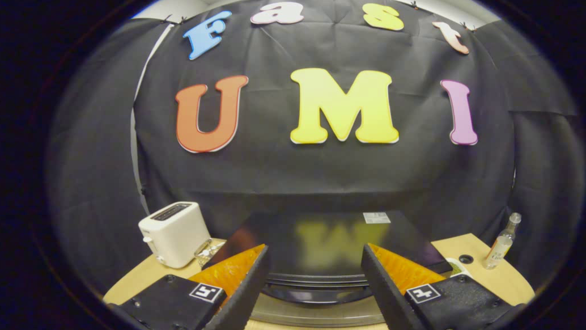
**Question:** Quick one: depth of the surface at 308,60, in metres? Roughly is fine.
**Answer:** 0.60m.

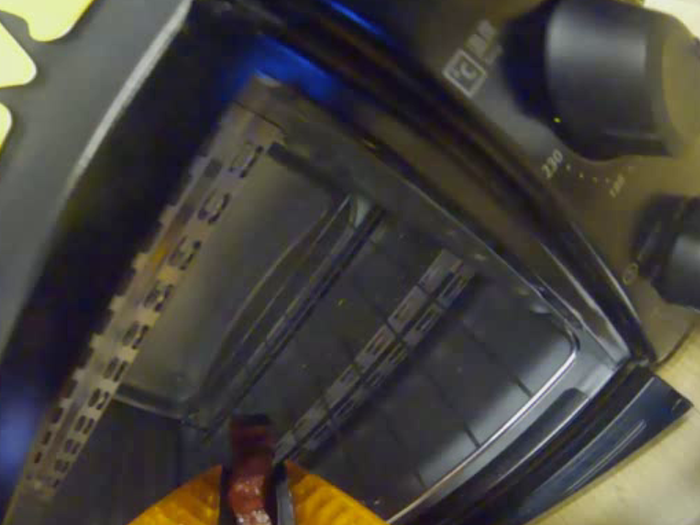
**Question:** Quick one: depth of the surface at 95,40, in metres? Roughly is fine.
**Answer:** 0.36m.

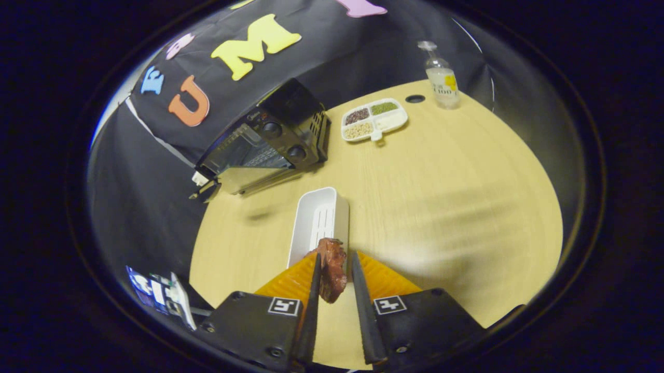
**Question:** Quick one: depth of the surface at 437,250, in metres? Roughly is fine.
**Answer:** 0.15m.

